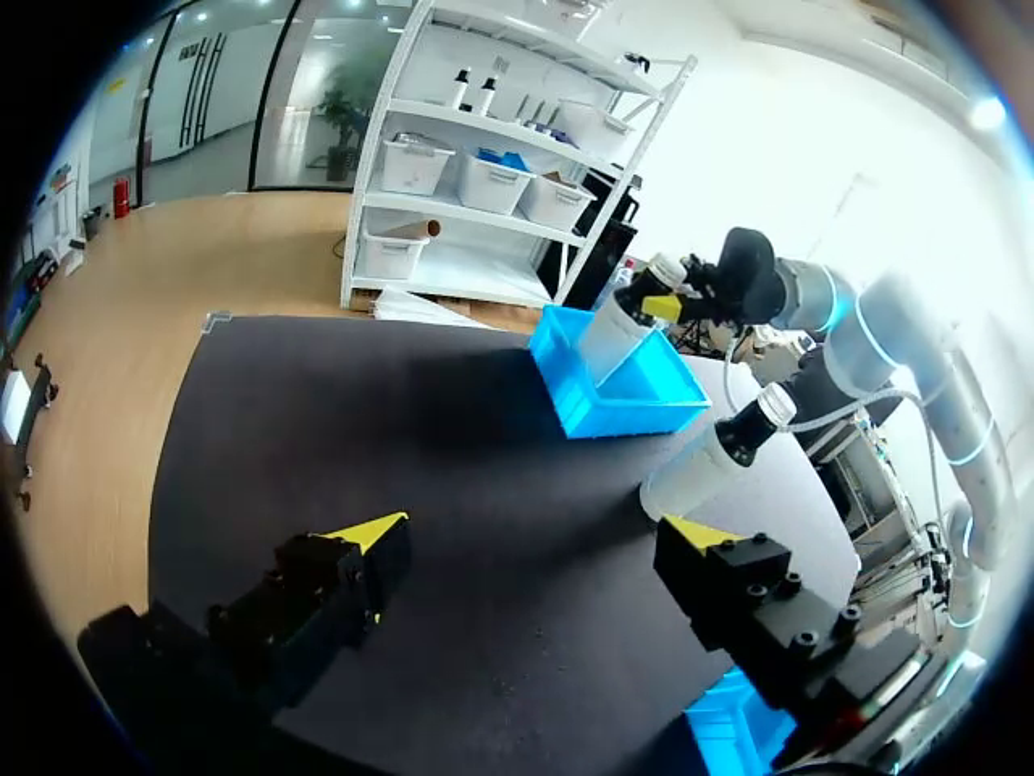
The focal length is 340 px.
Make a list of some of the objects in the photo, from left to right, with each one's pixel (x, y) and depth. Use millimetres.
- white plastic bin: [378, 257]; 1326 mm
- white plastic bin: [411, 165]; 1078 mm
- brown cardboard tube: [427, 228]; 1325 mm
- white metal shelf: [441, 204]; 1218 mm
- white metal shelf: [443, 269]; 1642 mm
- white plastic bin: [483, 185]; 1214 mm
- white metal shelf: [514, 131]; 1081 mm
- white plastic bin: [546, 202]; 1355 mm
- white plastic bin: [598, 133]; 1160 mm
- blue plastic bin: [653, 392]; 530 mm

